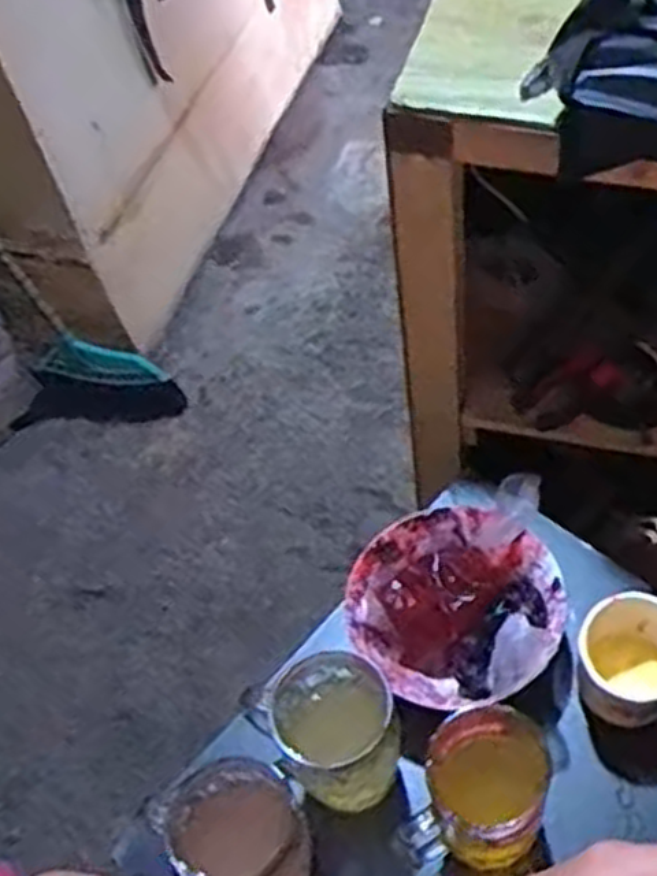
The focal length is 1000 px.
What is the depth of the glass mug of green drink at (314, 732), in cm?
65.4
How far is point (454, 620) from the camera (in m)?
0.700
